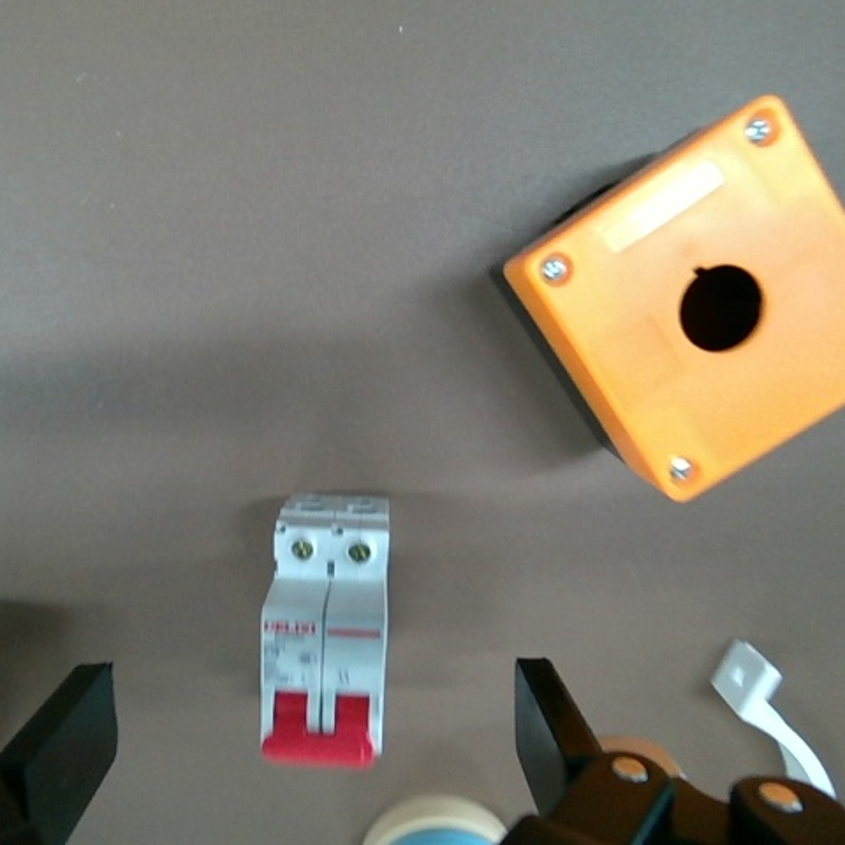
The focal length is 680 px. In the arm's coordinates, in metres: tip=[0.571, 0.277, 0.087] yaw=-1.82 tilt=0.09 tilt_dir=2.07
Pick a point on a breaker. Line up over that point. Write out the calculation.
Breaker: at (326, 602)
Where the gripper would land: (326, 618)
Offset right in the image ≈ -0.001 m
Offset up in the image ≈ 0.002 m
Image right, in the arm's axes = (cos(yaw), sin(yaw)) = (cos(-1.82), sin(-1.82)) = (-0.247, -0.969)
Image up, in the arm's axes = (-sin(yaw), cos(yaw)) = (0.969, -0.247)
Move = offset right × image right + offset up × image up = -0.001 × (-0.247, -0.969) + 0.002 × (0.969, -0.247) = (0.002, 0.000) m
Goal = tip + move = (0.571, 0.277) + (0.002, 0.000) = (0.573, 0.277) m
Length of the move = √(0.002² + 0.000²) = 0.002 m
Lined up before moving (within 0.02 m)? 0.002 < 0.02, so yes
